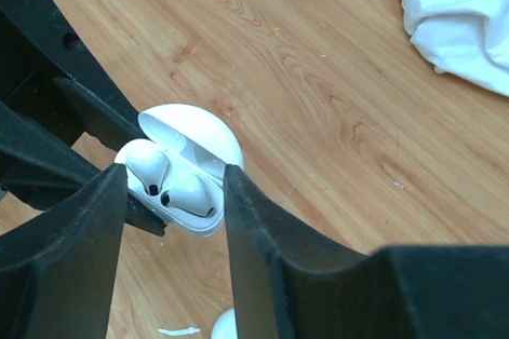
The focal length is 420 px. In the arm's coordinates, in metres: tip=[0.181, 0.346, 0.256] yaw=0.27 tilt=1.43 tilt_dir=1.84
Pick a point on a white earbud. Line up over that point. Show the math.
White earbud: pixel (187, 193)
Where the gripper would land: (175, 186)
Error right in the picture ≈ 0.004 m
Error up in the picture ≈ -0.003 m
Picture right, in the arm's axes = (cos(yaw), sin(yaw)) = (cos(0.27), sin(0.27)) = (0.964, 0.267)
Picture up, in the arm's axes = (-sin(yaw), cos(yaw)) = (-0.267, 0.964)
Move = error right × picture right + error up × picture up = 0.004 × (0.964, 0.267) + (-0.003) × (-0.267, 0.964) = (0.005, -0.002) m
New position = tip + move = (0.181, 0.346) + (0.005, -0.002) = (0.186, 0.344) m
Length of the move = √(0.005² + (-0.002)²) = 0.005 m
Lined up before the move (within 0.02 m)? 0.005 < 0.02, so yes
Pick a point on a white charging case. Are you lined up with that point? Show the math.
White charging case: pixel (199, 144)
Where the gripper would land: (175, 186)
Error right in the picture ≈ 0.009 m
Error up in the picture ≈ 0.010 m
Picture right, in the arm's axes = (cos(yaw), sin(yaw)) = (cos(0.27), sin(0.27)) = (0.964, 0.267)
Picture up, in the arm's axes = (-sin(yaw), cos(yaw)) = (-0.267, 0.964)
Move = error right × picture right + error up × picture up = 0.009 × (0.964, 0.267) + 0.010 × (-0.267, 0.964) = (0.006, 0.012) m
New position = tip + move = (0.181, 0.346) + (0.006, 0.012) = (0.187, 0.358) m
Length of the move = √(0.006² + 0.012²) = 0.013 m
Lined up (within 0.02 m)? 0.013 < 0.02, so yes
